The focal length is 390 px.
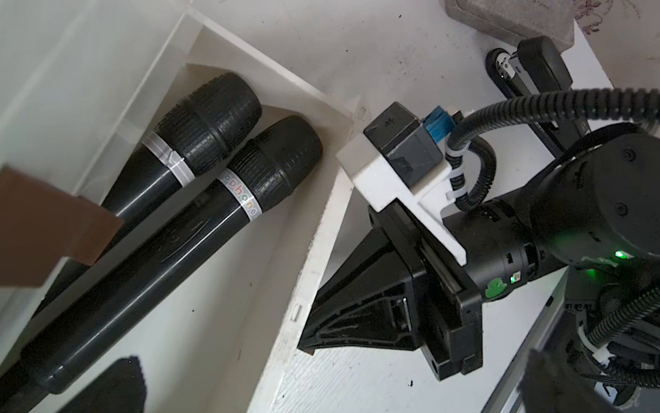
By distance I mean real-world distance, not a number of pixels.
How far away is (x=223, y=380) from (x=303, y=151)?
0.489ft

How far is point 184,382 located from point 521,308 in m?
0.32

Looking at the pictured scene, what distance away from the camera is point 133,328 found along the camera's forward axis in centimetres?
26.4

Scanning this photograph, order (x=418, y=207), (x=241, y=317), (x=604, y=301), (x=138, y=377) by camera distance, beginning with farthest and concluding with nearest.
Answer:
(x=241, y=317), (x=604, y=301), (x=418, y=207), (x=138, y=377)

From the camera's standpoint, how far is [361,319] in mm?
264

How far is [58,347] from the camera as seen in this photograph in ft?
0.73

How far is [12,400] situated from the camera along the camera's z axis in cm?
22.2

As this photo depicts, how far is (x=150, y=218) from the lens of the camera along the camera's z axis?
10.16 inches

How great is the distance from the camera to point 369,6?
0.36 metres

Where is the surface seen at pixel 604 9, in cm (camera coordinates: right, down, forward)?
(39.2, -26.4, 52.3)

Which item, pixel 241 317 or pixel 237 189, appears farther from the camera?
pixel 241 317

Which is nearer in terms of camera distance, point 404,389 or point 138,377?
point 138,377

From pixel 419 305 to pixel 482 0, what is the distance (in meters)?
0.30

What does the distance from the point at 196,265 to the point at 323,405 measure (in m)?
0.15

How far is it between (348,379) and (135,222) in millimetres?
199

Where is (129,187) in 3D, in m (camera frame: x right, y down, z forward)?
(-0.114, -0.012, 0.227)

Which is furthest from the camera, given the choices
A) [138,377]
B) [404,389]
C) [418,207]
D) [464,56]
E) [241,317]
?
[464,56]

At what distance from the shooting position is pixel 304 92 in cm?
24.8

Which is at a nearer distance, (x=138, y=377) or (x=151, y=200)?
(x=138, y=377)

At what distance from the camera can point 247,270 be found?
294 millimetres

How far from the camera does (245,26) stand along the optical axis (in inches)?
12.06

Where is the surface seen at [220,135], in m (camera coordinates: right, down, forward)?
(-0.067, -0.042, 0.239)

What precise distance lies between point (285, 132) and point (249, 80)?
40 mm
